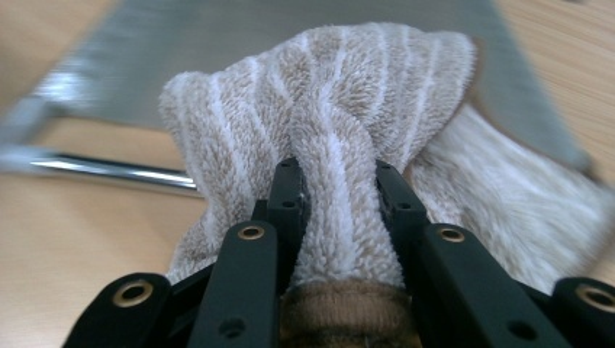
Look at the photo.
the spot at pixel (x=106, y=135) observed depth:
142 millimetres
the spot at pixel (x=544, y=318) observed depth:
48 millimetres
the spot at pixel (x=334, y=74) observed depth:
106 millimetres
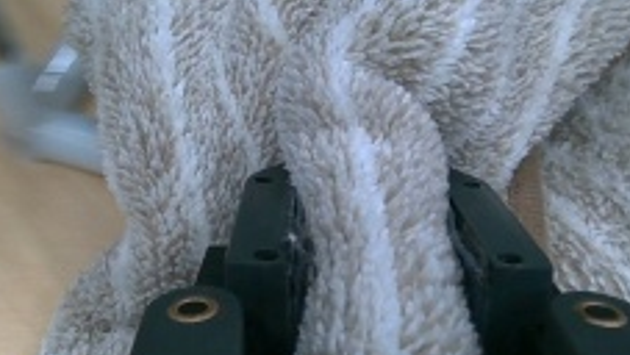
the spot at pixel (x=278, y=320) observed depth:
75 millimetres
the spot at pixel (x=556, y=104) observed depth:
110 millimetres
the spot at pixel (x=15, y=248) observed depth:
122 millimetres
